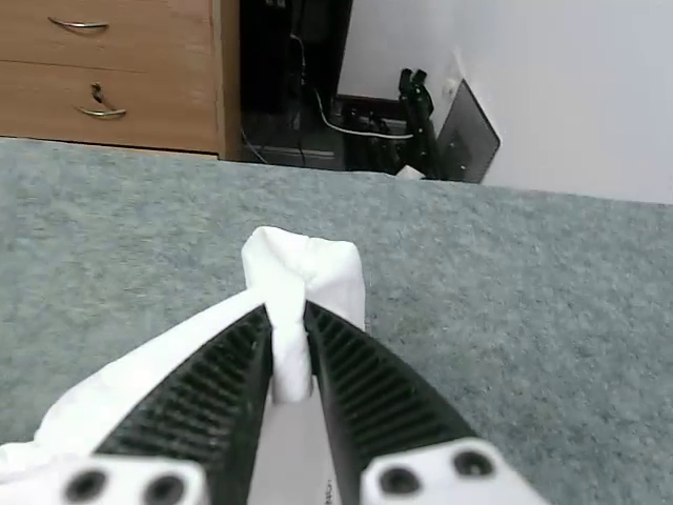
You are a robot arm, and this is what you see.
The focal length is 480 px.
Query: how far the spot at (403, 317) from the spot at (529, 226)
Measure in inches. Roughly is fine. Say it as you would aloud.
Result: four inches
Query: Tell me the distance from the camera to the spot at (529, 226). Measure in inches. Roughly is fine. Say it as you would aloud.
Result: twelve inches
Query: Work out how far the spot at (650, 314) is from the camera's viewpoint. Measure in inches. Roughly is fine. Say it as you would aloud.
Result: ten inches
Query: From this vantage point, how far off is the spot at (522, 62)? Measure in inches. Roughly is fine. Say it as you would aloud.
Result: thirty inches
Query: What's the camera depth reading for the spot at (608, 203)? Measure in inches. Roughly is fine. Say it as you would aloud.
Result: twelve inches
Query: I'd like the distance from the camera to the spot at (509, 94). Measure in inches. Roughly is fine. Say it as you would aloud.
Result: thirty-two inches
